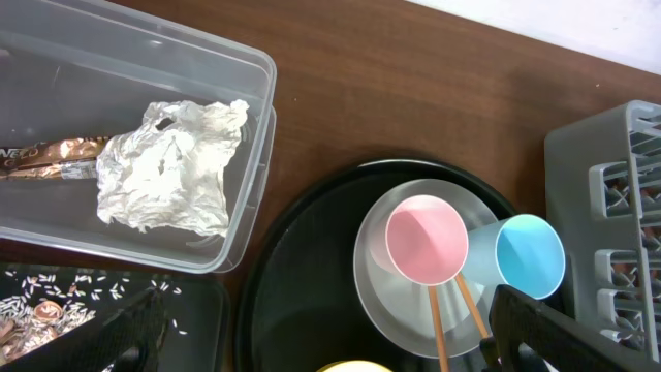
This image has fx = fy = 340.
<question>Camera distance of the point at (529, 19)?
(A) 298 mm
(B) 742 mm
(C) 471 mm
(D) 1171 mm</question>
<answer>(C)</answer>
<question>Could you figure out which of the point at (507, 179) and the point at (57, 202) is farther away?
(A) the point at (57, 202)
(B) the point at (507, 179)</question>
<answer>(B)</answer>
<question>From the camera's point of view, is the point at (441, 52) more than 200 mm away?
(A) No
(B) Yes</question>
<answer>(B)</answer>
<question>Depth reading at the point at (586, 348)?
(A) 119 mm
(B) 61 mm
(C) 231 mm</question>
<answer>(B)</answer>
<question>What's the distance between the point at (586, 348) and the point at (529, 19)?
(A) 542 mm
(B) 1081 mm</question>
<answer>(A)</answer>
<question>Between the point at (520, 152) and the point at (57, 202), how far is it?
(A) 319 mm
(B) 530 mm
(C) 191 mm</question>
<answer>(B)</answer>
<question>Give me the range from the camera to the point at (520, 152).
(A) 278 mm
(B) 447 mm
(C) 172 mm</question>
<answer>(B)</answer>
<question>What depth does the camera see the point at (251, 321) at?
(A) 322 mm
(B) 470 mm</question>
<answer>(A)</answer>
